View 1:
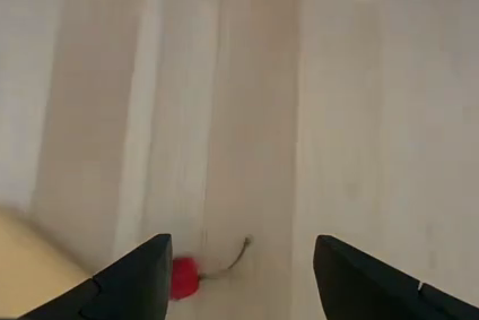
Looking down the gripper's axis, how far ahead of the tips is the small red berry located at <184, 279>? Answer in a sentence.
Counting only the direction the gripper points, the small red berry located at <184, 279> is ahead of the jaw tips by 6.1 centimeters.
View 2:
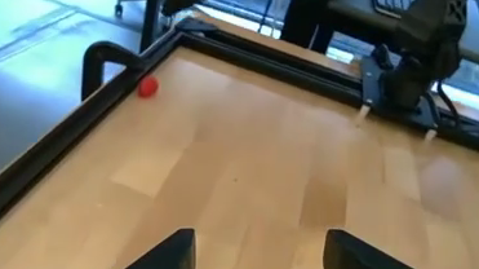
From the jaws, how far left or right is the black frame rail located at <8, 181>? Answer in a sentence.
In the left-right direction, the black frame rail located at <8, 181> is displaced from the claw by 19.0 centimeters left.
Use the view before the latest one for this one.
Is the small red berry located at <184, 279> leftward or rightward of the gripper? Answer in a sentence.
With respect to the fingers, the small red berry located at <184, 279> is located on the left.
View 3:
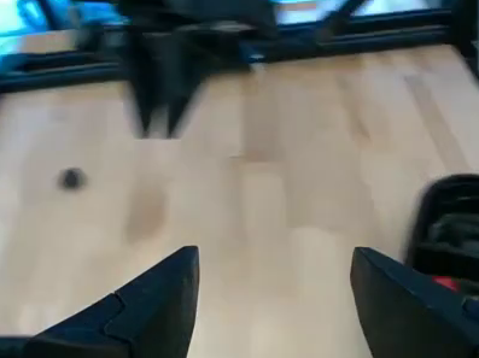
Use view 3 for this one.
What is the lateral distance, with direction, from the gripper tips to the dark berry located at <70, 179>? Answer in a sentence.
Taken left-right from the claw, the dark berry located at <70, 179> is located 22.5 centimeters left.
